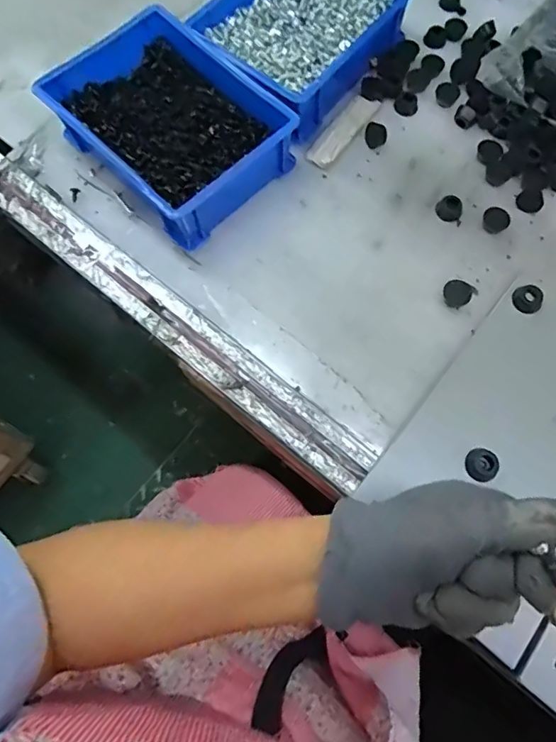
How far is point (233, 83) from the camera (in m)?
0.466
